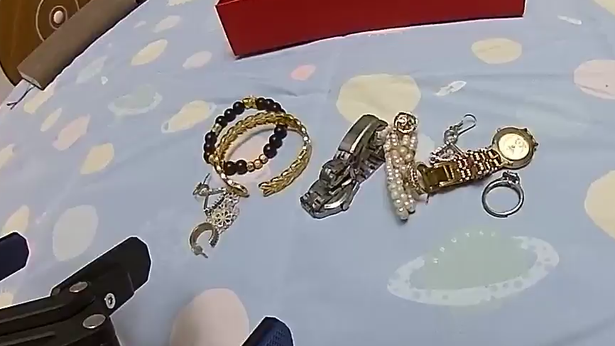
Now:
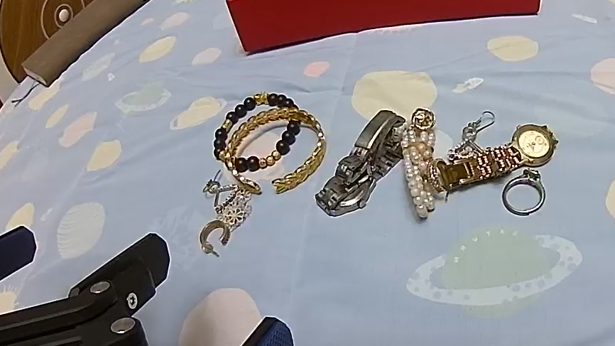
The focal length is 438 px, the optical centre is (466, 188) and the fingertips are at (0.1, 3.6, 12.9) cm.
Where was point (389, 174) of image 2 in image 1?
[372, 177]
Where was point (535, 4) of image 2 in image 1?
[520, 6]
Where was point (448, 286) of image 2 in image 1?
[427, 286]
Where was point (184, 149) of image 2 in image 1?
[174, 152]
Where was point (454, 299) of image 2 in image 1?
[432, 299]
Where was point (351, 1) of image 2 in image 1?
[339, 4]
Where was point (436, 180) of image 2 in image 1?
[416, 183]
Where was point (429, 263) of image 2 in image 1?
[409, 264]
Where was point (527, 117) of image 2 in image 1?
[508, 120]
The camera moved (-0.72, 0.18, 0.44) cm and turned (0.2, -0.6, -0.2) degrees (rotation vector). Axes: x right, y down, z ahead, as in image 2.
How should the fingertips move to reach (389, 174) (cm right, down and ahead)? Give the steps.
Same point in image 1: (372, 177)
Lens distortion: too large to triangulate
Depth by eye ≈ 22.1 cm
Right of the camera = (x - centre x) * depth / focal length = (389 - 466) * 22.1 / 438 = -3.9 cm
Down from the camera = (y - centre y) * depth / focal length = (174 - 188) * 22.1 / 438 = -0.7 cm
Offset = (right, down, depth) - fingertips = (-3.9, -0.7, 22.1) - (0.1, 3.6, 12.9) = (-4.0, -4.3, 9.2) cm
Between the fingers? no
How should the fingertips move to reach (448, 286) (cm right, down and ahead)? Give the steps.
Same point in image 1: (427, 286)
Lens distortion: small
Without the rotation = (427, 286) rotated by (-0.2, 0.6, 0.2) degrees = (431, 287)
Disparity in x = 431 - 448 = -17 px
Pixels from centre = 431 - 466 = -35 px
Depth = (focal length * move right - pixels from centre * move ahead) / disparity = (438 * (-0.72) - (-35) * 0.44) / (-17) = (-315.36 - (-15.4)) / (-17) = -299.96 / (-17) = 17.6 cm
Right of the camera = (x - centre x) * depth / focal length = (448 - 466) * 17.6 / 438 = -0.7 cm
Down from the camera = (y - centre y) * depth / focal length = (286 - 188) * 17.6 / 438 = 3.9 cm
Offset = (right, down, depth) - fingertips = (-0.7, 3.9, 17.6) - (0.1, 3.6, 12.9) = (-0.8, 0.3, 4.7) cm
Between the fingers? no
